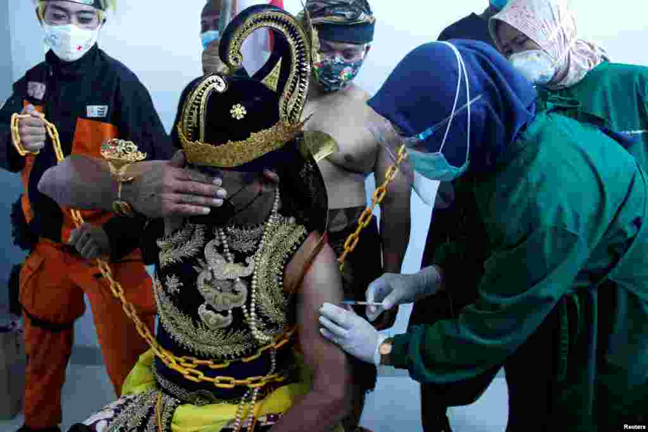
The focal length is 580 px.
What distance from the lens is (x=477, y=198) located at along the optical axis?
1410mm

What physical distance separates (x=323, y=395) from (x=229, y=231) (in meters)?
0.46

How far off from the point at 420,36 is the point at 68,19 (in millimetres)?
1515

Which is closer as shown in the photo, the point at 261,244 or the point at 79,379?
the point at 261,244

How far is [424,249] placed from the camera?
93.7 inches

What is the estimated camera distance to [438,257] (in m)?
1.85

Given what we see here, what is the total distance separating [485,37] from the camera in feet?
7.73

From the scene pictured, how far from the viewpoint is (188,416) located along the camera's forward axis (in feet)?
4.63

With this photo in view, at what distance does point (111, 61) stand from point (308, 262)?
1426mm

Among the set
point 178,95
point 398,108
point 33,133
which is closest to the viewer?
point 398,108

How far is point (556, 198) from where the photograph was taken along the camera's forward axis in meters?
1.23

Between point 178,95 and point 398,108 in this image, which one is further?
point 178,95

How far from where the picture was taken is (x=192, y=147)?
132 centimetres

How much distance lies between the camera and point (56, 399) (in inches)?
96.3

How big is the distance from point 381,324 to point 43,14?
1.72m

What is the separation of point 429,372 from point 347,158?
1.08 m

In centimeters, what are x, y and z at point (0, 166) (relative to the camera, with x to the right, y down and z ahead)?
(-127, -19, 225)

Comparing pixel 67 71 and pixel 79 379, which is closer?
pixel 67 71

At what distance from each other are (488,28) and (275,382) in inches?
62.4

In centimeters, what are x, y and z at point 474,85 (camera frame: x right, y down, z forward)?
(32, -28, 124)

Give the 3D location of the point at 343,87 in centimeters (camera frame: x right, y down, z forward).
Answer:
(8, -52, 231)

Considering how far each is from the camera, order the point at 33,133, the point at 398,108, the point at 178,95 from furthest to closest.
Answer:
the point at 178,95 → the point at 33,133 → the point at 398,108

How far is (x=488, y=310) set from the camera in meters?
1.32
